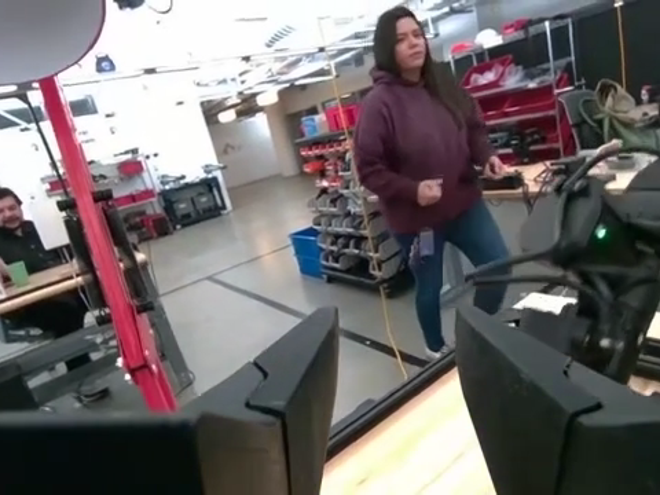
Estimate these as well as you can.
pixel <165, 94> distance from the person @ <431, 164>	4.30 meters.
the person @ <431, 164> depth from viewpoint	1.74 meters.
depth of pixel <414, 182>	1.73 meters.
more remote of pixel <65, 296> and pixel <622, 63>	Pixel <622, 63>.
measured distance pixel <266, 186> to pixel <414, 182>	4.26 meters.
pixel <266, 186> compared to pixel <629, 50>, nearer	Pixel <629, 50>.
